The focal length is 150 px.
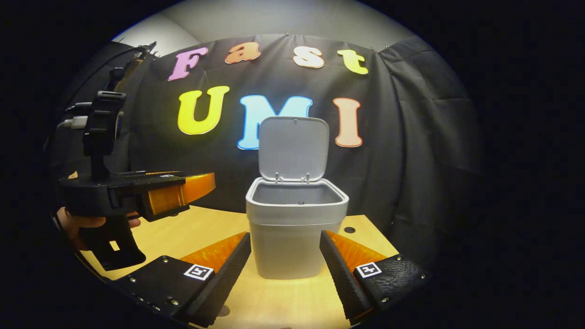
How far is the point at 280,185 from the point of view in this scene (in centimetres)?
42.3

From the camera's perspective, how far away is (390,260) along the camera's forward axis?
62 mm

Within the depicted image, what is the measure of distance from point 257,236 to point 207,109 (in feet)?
2.306

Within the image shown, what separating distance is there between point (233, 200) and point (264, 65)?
83.6 cm

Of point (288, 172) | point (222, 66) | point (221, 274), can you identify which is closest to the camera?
point (221, 274)

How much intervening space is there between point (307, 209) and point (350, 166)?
57.0cm

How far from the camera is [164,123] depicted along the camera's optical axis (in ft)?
1.940

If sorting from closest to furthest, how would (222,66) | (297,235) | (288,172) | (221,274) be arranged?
(221,274) → (297,235) → (288,172) → (222,66)

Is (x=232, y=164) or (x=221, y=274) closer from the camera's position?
(x=221, y=274)

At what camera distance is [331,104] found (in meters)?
0.692

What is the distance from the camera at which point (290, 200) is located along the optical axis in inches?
17.27

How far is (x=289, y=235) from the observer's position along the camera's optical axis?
25.1 cm

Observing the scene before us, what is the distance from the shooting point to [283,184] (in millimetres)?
418

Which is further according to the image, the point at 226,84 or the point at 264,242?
the point at 226,84

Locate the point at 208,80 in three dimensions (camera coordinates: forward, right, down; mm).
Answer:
(599, -449, -529)

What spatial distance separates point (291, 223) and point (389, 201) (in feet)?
2.714

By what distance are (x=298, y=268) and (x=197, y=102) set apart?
894mm

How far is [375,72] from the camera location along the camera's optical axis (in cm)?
69.6

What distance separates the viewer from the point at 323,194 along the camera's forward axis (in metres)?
0.428

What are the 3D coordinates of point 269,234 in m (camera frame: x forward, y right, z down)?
(0.249, -0.041, 0.148)

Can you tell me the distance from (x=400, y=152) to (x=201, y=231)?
1144 mm

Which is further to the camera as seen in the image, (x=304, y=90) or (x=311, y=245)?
(x=304, y=90)

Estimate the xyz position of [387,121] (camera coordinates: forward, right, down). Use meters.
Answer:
(0.732, 0.569, -0.295)
